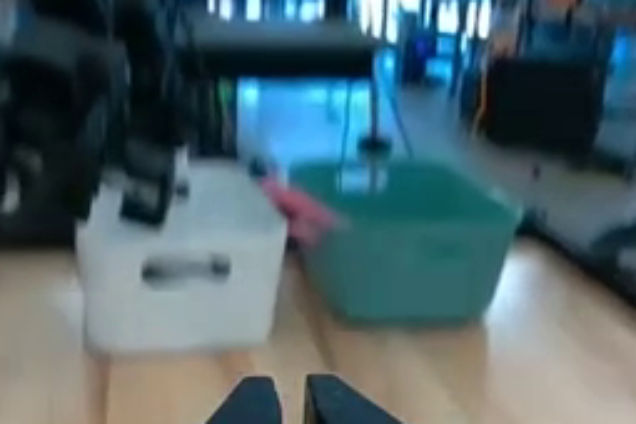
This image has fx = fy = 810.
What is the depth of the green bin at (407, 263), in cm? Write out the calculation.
Real size ≈ 12.9 cm
Edges: (320, 241), (510, 241)
Size in pixels = 510 - 320 = 190 px
Distance = focal length × real size / size in pixels = 810 × 12.9 / 190 = 55.0 cm
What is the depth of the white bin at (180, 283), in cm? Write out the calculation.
Real size ≈ 13.1 cm
Edges: (78, 261), (282, 253)
Size in pixels = √((282 - 78)² + (261 - 253)²) = 204 px
Distance = focal length × real size / size in pixels = 810 × 13.1 / 204 = 52.0 cm
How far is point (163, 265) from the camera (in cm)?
51.1
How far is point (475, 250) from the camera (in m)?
0.549
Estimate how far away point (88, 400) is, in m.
0.482
